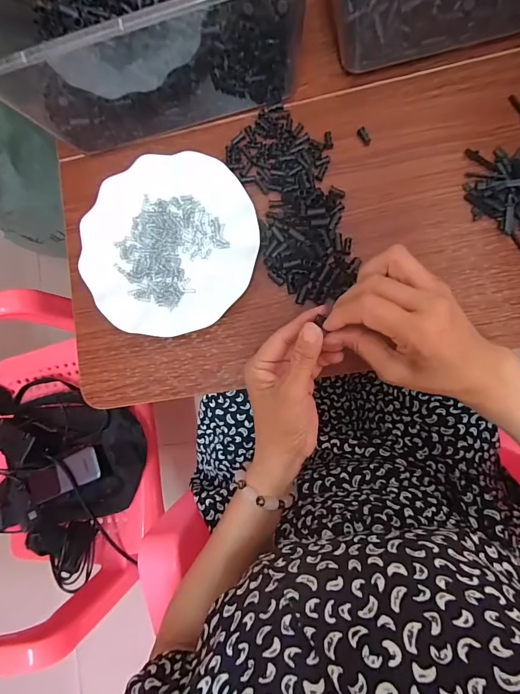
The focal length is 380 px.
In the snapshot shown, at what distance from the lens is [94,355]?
0.41m

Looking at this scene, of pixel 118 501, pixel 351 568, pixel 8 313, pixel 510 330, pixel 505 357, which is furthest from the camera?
pixel 118 501

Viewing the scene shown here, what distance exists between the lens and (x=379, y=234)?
385mm

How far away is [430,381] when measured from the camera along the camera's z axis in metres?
0.28

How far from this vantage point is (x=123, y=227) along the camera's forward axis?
408mm

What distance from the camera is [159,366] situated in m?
0.41

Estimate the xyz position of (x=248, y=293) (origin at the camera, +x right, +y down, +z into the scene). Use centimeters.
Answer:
(-1.3, -5.6, 40.3)

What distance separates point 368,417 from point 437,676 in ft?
1.11

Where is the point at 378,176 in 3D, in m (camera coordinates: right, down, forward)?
(0.121, -0.174, 0.386)

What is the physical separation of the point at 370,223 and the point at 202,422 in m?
0.32

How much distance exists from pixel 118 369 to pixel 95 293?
0.08m

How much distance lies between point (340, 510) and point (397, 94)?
0.42 metres

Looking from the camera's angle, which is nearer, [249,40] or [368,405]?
[249,40]

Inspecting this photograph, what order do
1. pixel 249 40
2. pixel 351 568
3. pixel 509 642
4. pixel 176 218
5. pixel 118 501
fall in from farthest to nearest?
1. pixel 118 501
2. pixel 176 218
3. pixel 249 40
4. pixel 351 568
5. pixel 509 642

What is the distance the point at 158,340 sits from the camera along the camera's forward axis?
16.15 inches

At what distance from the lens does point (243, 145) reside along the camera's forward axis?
0.40 meters

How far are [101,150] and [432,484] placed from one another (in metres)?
0.53

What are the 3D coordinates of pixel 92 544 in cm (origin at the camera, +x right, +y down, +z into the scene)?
(-26.4, 31.1, 59.5)

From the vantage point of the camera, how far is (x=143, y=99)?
0.36 meters

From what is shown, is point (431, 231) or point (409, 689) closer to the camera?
point (409, 689)

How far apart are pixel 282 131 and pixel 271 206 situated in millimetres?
81

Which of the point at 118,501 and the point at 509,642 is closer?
the point at 509,642

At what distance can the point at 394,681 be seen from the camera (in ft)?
0.63
